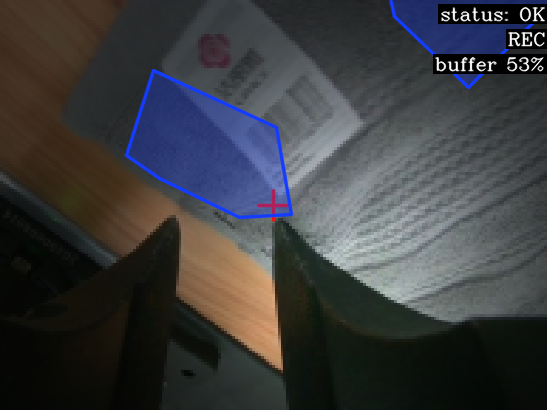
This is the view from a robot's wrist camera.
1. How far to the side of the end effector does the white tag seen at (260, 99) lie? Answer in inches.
0.4 in right.
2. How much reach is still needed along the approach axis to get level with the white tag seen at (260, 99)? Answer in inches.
0.6 in.
